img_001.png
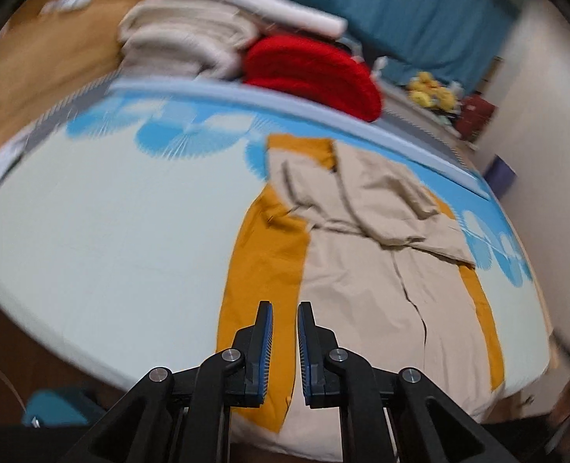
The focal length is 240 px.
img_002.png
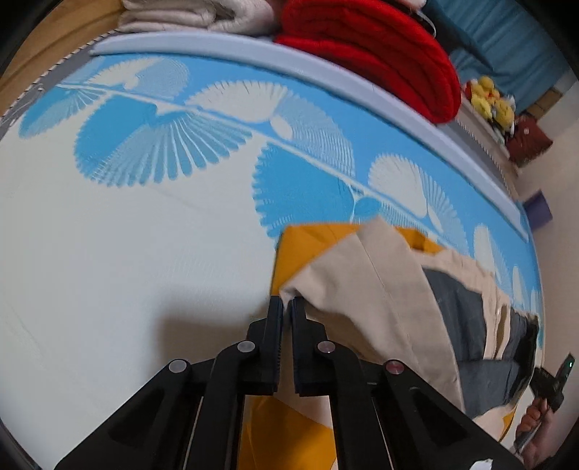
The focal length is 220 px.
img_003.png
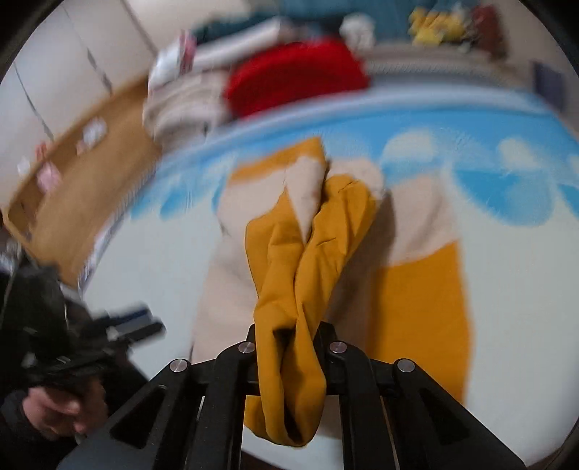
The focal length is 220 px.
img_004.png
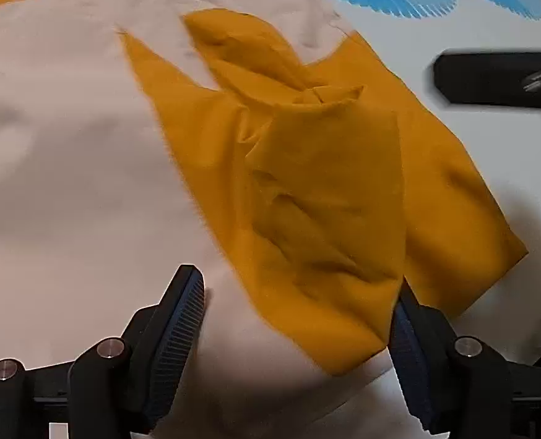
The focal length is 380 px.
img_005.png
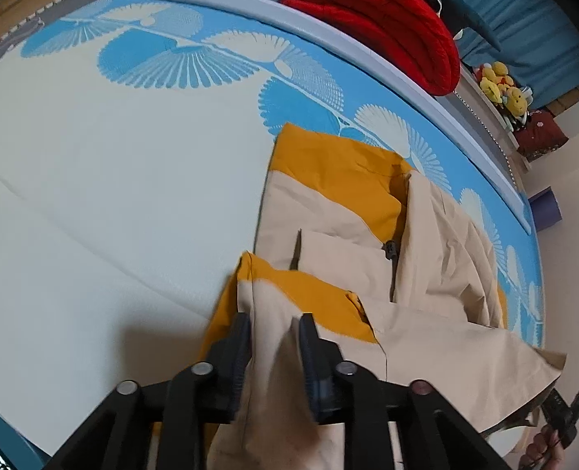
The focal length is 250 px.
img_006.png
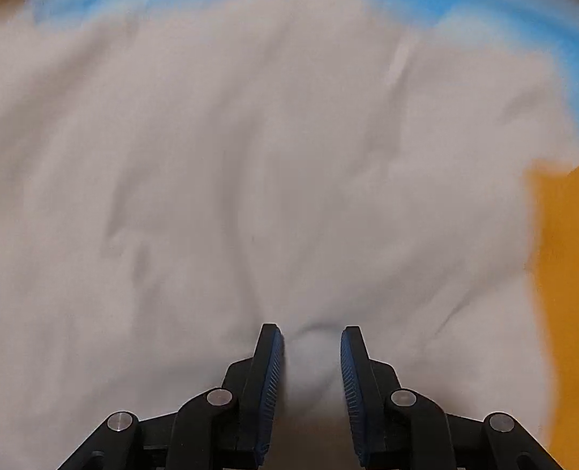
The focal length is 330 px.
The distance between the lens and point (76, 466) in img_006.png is 48 millimeters.
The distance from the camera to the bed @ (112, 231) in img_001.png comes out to 322 millimeters.
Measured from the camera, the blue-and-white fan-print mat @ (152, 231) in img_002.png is 182 millimeters away.
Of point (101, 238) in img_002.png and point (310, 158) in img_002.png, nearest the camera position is point (101, 238) in img_002.png.
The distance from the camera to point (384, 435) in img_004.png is 205 millimeters.
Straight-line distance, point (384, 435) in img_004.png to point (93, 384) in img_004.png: 200 millimeters.
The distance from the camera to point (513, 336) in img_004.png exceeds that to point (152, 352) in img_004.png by 157 millimeters.
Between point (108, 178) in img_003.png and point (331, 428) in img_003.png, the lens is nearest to point (331, 428) in img_003.png.
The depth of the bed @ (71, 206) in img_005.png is 174 millimeters.
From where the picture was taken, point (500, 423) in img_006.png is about 56 millimeters away.
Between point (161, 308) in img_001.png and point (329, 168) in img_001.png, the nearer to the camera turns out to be point (161, 308) in img_001.png.
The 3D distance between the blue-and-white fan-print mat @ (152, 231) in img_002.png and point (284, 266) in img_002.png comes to 129 millimeters.
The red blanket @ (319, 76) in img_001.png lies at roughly 680 millimeters from the camera.
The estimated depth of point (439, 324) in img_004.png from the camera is 91 millimeters.
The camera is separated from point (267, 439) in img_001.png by 205 millimeters.
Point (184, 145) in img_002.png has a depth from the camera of 226 millimeters.
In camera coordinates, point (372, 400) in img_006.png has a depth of 73 millimeters.
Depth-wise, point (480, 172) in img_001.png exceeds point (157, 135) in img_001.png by 722 millimeters.
